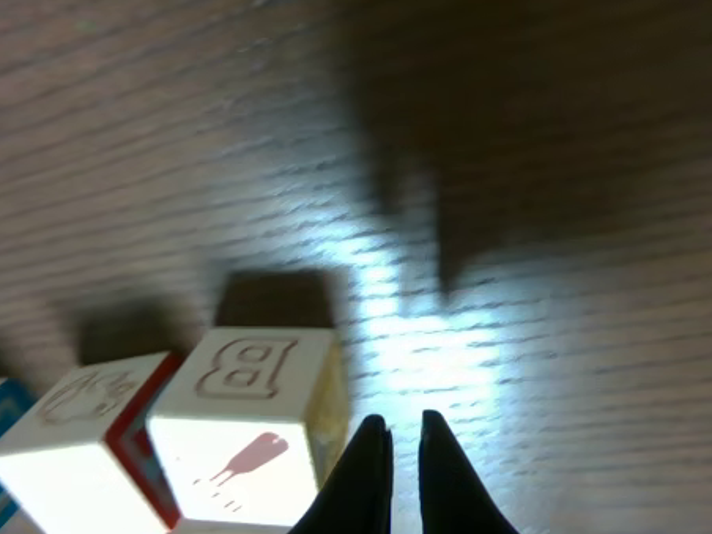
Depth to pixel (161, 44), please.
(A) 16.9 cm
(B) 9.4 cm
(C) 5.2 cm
(B) 9.4 cm
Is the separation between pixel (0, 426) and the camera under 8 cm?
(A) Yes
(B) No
(B) No
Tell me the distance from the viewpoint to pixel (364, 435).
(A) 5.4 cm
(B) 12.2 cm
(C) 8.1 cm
(C) 8.1 cm
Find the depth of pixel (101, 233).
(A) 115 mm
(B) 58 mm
(A) 115 mm
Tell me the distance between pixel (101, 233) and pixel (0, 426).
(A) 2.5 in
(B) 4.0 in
(A) 2.5 in
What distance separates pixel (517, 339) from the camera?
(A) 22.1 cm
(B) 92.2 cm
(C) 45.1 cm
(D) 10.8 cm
(D) 10.8 cm
